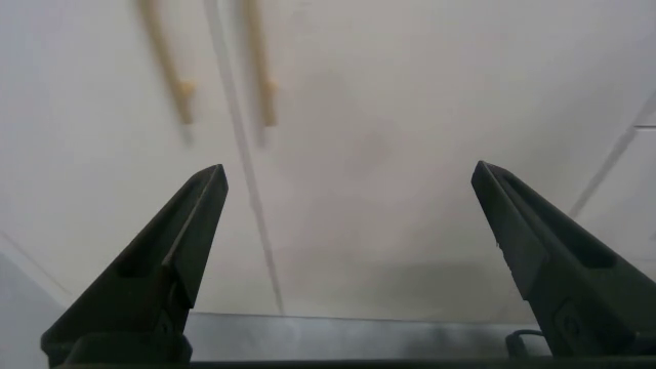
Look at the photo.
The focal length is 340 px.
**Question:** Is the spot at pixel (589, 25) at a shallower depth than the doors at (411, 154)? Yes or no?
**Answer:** Yes

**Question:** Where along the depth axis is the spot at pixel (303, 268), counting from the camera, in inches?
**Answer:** The depth is 21.3 inches.

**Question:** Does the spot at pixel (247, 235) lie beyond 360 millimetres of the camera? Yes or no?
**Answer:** Yes

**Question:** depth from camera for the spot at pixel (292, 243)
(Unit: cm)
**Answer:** Roughly 49.6 centimetres.

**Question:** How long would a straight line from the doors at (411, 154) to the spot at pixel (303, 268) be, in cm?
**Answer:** I'd say 27.2 centimetres.

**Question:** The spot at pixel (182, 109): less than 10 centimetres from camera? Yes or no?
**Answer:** No

